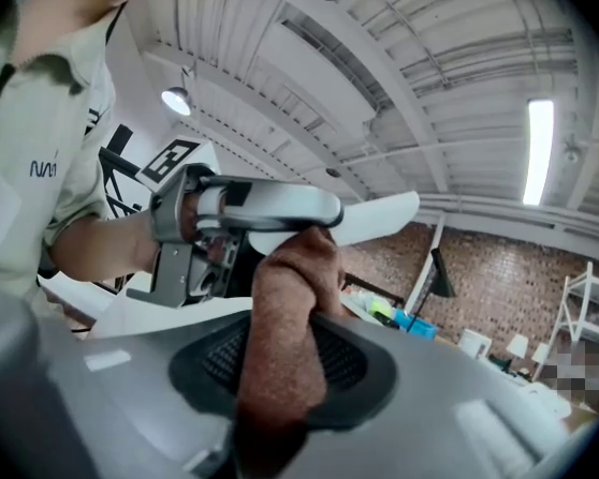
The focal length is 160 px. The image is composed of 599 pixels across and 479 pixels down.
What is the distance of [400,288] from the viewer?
99.36 inches

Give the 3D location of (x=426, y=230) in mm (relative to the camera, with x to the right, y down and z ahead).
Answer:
(2282, -133, 2523)

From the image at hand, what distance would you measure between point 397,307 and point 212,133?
637.0 centimetres

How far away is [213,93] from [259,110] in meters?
1.345

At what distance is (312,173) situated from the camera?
428.7cm

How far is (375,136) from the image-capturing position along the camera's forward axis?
6.497ft

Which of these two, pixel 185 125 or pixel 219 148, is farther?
pixel 219 148

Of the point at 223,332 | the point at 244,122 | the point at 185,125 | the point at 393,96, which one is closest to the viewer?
the point at 223,332

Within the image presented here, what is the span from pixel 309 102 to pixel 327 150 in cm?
124.7

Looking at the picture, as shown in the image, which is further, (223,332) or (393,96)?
(393,96)

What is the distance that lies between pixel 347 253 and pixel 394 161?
2.243m

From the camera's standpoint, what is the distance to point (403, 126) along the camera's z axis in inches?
66.41

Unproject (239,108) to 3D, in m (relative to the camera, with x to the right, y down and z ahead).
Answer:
(-1.193, -2.723, 2.633)

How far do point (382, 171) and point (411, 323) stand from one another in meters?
3.022

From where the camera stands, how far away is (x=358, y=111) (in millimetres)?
1550

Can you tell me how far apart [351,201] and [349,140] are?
218.8cm

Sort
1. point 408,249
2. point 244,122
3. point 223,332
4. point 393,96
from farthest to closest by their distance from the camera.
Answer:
point 244,122 → point 408,249 → point 393,96 → point 223,332

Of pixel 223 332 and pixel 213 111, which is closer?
pixel 223 332

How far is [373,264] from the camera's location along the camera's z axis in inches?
124.72

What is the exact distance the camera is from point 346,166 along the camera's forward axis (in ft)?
10.803

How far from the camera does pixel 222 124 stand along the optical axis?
339.5 centimetres

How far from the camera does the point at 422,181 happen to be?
96.18 inches

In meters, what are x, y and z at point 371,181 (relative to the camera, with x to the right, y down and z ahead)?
(1.640, -1.282, 3.372)
